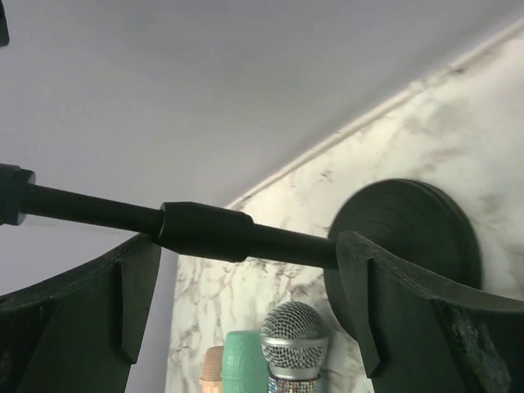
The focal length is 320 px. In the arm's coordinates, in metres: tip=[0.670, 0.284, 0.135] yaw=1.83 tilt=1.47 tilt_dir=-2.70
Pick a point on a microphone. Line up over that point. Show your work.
Microphone: at (293, 332)
Going straight down, the gripper lands at: (251, 240)
Offset right in the picture ≈ -0.074 m (measured parallel to the ground, though from here the point appears right of the landing spot)
Offset up in the picture ≈ -0.029 m
Picture right, in the arm's axes = (cos(yaw), sin(yaw)) = (cos(1.83), sin(1.83)) = (-0.256, 0.967)
Picture up, in the arm's axes = (-sin(yaw), cos(yaw)) = (-0.967, -0.256)
Move = offset right · picture right + offset up · picture up = -0.074 · (-0.256, 0.967) + (-0.029) · (-0.967, -0.256) = (0.047, -0.064) m
New position = tip + move = (0.670, 0.284) + (0.047, -0.064) = (0.717, 0.220) m
Distance to move = √(0.047² + (-0.064)²) = 0.079 m
Lined up before moving (within 0.02 m)? 0.079 ≥ 0.02, so no
